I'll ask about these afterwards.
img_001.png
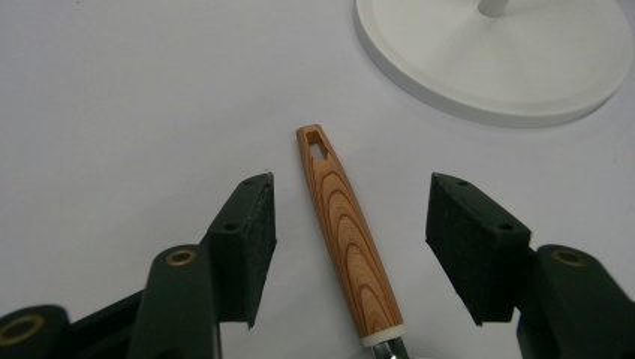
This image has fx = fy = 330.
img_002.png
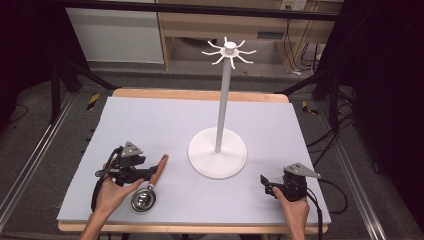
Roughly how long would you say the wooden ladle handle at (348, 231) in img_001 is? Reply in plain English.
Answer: Measured end to end, the wooden ladle handle at (348, 231) in img_001 is approximately 0.116 metres.
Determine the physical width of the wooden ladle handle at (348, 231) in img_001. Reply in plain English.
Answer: To fit around the wooden ladle handle at (348, 231) in img_001, the fingers should spread 0.021 metres.
